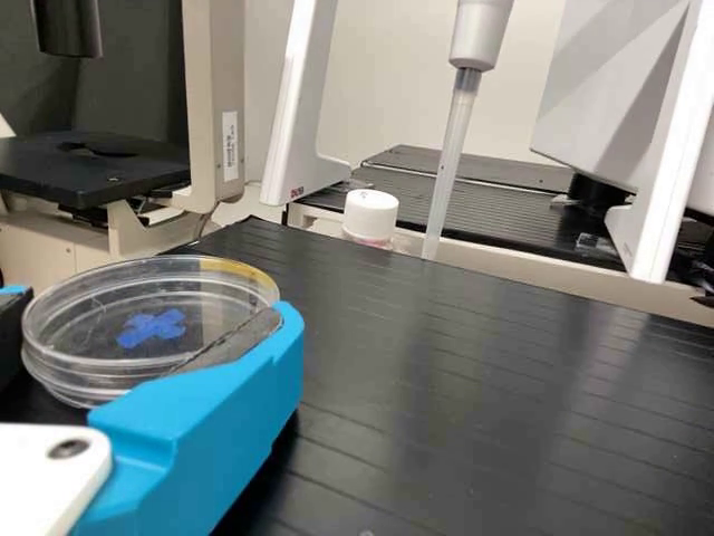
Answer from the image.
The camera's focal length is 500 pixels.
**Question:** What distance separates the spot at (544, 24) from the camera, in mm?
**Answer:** Estimated at 999 mm.

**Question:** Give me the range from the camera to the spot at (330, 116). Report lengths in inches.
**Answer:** That's 47.5 in.

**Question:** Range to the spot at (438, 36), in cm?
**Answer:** The camera is 107.4 cm from the spot at (438, 36).

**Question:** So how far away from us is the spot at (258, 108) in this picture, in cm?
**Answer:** Somewhere near 125.0 cm.

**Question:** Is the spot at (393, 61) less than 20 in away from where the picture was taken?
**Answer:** no

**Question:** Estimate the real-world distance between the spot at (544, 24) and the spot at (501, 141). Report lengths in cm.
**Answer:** Roughly 23.4 cm in a straight line.

